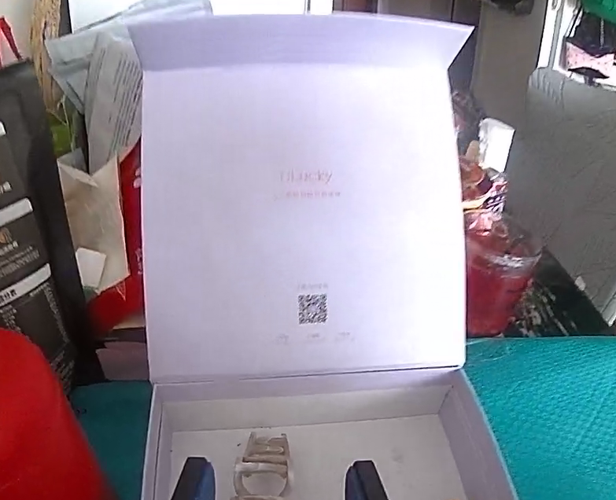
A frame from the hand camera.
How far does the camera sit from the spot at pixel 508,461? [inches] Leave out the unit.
12.8

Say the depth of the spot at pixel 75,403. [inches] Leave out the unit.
13.7

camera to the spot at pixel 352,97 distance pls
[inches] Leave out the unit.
13.0

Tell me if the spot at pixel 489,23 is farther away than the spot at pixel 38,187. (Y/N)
Y

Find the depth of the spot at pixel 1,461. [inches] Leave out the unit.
6.4

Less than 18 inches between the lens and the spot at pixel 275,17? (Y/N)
Y

